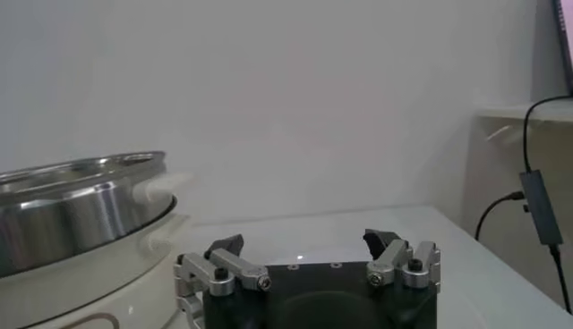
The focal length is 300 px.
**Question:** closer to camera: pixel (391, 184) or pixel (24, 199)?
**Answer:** Pixel (24, 199)

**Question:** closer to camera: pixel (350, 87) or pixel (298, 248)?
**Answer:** Pixel (298, 248)

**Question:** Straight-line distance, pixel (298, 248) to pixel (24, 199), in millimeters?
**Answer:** 406mm

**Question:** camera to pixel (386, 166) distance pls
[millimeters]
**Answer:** 703mm

